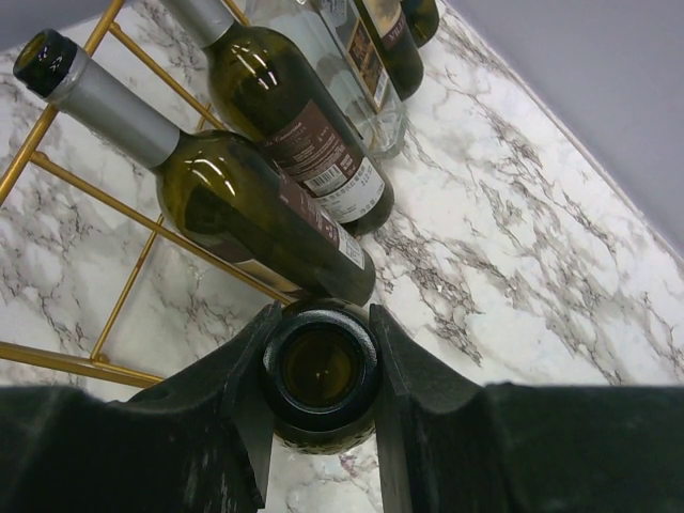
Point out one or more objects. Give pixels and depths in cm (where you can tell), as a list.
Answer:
- wine bottle (321,374): 12.4 cm
- wine rack (64,357)

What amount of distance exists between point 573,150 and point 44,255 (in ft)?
2.07

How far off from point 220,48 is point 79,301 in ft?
0.83

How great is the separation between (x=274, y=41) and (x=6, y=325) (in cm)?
31.7

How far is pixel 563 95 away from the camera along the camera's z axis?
563mm

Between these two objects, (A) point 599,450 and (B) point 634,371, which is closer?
(A) point 599,450

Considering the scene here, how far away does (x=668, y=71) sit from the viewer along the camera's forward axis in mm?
463

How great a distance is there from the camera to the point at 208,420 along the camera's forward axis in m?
0.07

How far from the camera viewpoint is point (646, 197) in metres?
0.56

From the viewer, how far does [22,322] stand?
0.35 metres

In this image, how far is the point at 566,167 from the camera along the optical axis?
55.5cm

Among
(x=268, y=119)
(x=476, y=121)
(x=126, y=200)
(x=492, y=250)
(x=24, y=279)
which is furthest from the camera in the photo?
(x=476, y=121)

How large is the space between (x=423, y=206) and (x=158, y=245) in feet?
0.93

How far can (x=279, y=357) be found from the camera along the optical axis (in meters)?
0.12

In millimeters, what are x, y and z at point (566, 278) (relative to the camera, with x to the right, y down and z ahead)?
(268, 23, 502)

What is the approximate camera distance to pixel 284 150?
305 millimetres

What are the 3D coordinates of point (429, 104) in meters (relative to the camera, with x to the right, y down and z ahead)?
(0.106, -0.196, 0.527)
